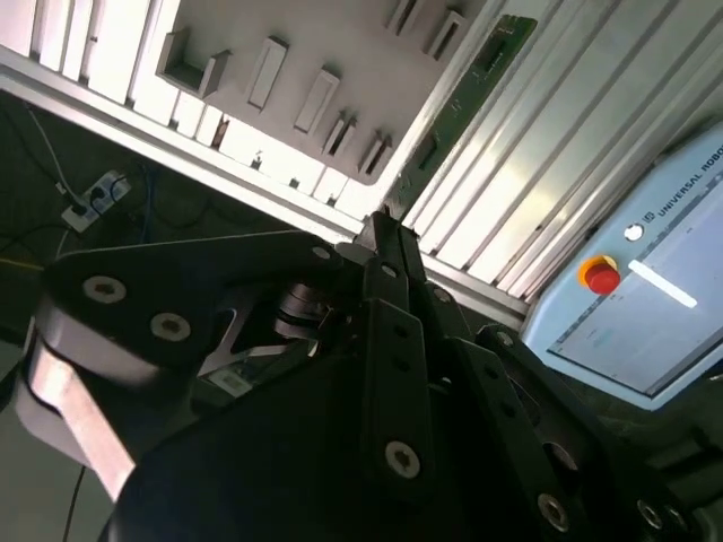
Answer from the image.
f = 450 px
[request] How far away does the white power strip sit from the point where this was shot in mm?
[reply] Somewhere near 1290 mm.
